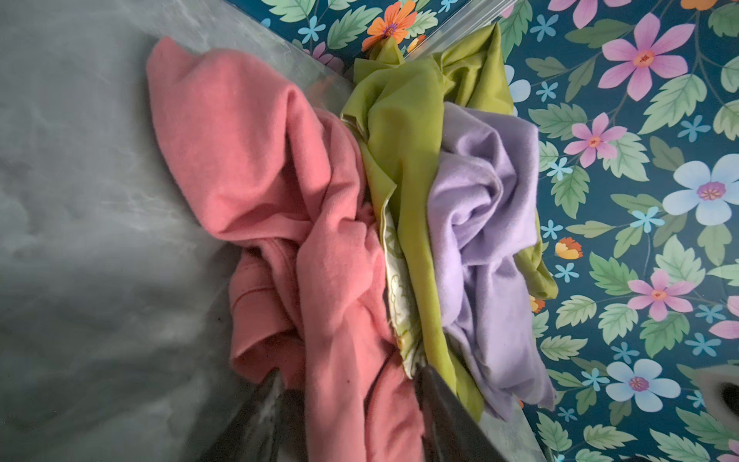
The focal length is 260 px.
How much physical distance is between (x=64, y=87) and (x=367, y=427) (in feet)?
0.583

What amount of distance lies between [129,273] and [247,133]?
62 millimetres

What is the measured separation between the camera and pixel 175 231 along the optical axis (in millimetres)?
103

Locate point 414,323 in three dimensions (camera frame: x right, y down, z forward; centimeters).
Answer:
(3.4, 4.8, 14.7)

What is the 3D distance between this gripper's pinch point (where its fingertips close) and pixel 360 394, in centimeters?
1.5

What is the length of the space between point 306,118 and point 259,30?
0.548 feet

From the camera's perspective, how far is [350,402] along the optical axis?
0.323 feet

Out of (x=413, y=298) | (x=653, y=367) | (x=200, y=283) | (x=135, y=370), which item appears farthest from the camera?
(x=653, y=367)

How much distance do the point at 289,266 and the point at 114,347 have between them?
0.190ft

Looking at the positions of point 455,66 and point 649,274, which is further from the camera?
point 649,274

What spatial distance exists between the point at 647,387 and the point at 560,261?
230mm

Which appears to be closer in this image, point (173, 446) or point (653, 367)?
point (173, 446)

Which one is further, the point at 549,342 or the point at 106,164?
the point at 549,342

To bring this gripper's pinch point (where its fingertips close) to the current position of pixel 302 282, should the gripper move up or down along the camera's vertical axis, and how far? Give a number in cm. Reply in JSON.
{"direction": "up", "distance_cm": 3.3}

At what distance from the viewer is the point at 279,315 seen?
0.107m

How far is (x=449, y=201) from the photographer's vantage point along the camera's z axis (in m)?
0.128

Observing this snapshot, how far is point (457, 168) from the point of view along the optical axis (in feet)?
0.432

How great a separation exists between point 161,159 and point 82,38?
5.1 cm

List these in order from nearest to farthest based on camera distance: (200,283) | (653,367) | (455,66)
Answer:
(200,283)
(455,66)
(653,367)

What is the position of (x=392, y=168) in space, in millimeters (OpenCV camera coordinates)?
(23, -38, 158)

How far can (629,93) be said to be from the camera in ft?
1.196

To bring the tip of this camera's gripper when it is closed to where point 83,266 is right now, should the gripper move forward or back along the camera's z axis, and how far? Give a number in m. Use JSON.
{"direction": "back", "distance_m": 0.017}

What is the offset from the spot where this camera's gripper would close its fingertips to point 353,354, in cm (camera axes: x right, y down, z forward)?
(0.0, -0.5, 1.0)

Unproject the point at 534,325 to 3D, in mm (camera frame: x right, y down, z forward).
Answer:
(337, 161, 481)

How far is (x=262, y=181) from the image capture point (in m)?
0.111

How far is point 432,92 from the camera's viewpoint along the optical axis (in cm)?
18.1

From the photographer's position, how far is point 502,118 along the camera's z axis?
17.9 cm
